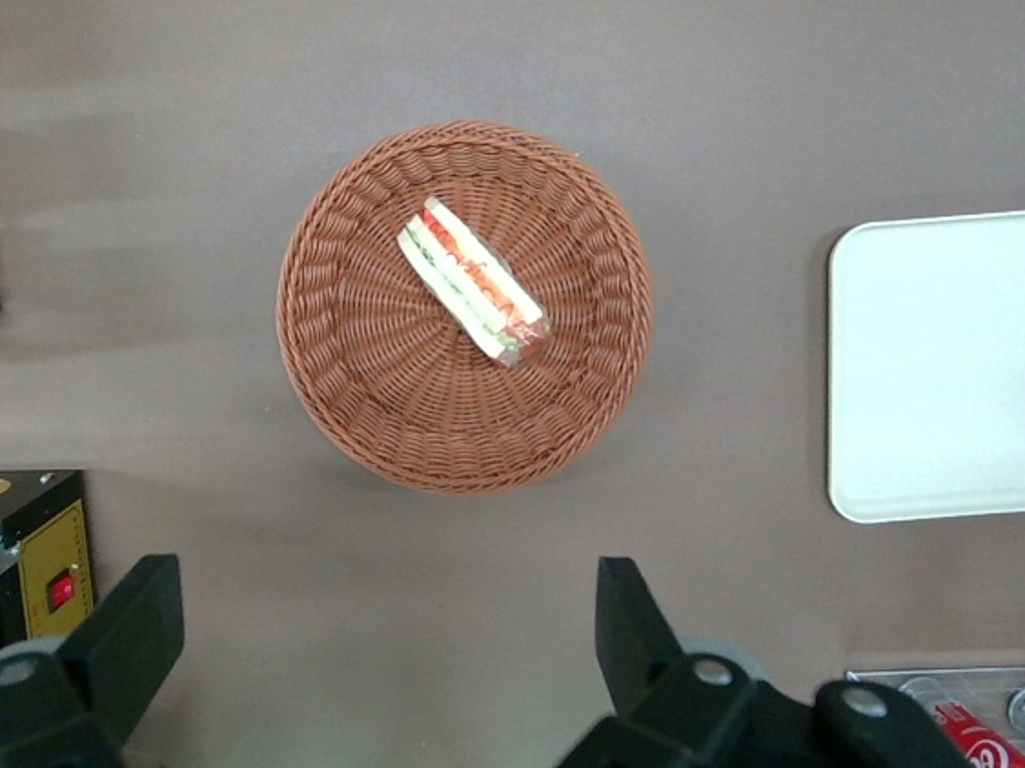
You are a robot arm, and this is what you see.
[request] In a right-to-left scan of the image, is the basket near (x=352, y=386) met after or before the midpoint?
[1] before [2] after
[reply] 2
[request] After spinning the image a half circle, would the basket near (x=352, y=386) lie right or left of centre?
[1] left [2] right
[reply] 2
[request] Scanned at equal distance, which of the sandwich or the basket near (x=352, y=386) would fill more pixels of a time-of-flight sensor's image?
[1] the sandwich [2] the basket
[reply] 2
